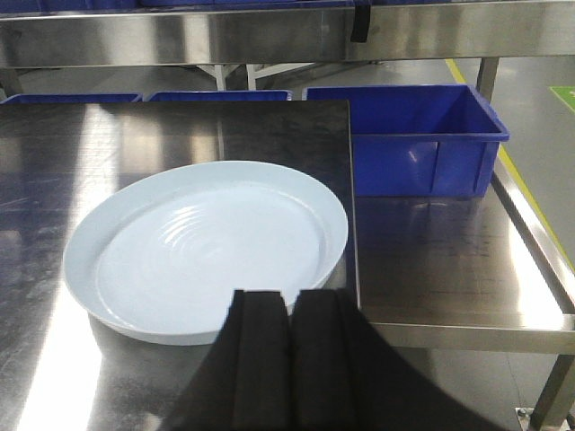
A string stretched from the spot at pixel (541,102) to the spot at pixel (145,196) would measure 280.0 cm.
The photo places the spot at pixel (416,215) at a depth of 105.2 cm.
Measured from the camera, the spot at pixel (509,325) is 73.6 cm away.
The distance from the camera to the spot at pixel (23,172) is 43.1 cm.
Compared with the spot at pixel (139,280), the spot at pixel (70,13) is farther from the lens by 25.8 cm.
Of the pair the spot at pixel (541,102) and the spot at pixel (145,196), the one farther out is the spot at pixel (541,102).
